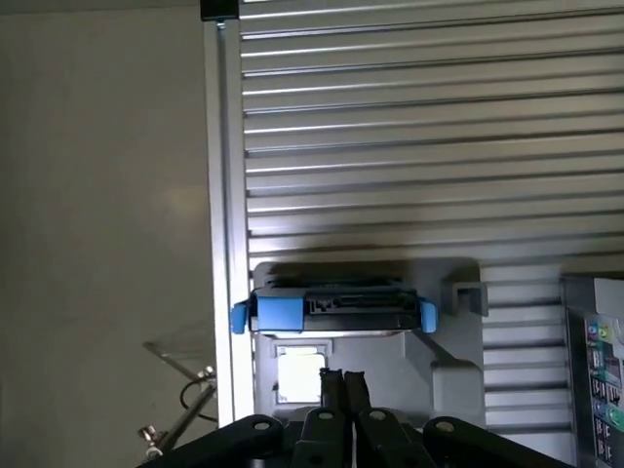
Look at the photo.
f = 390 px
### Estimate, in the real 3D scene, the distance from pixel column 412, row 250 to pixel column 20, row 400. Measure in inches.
About 57.8 inches.

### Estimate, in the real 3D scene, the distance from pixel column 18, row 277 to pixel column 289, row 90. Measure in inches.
About 52.5 inches.

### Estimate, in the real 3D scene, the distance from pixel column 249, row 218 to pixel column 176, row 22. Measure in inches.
About 46.8 inches.

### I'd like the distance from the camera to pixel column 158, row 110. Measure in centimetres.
That's 126.2 centimetres.

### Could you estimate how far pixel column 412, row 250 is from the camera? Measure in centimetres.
37.4 centimetres, roughly.

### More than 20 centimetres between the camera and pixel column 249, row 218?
Yep.

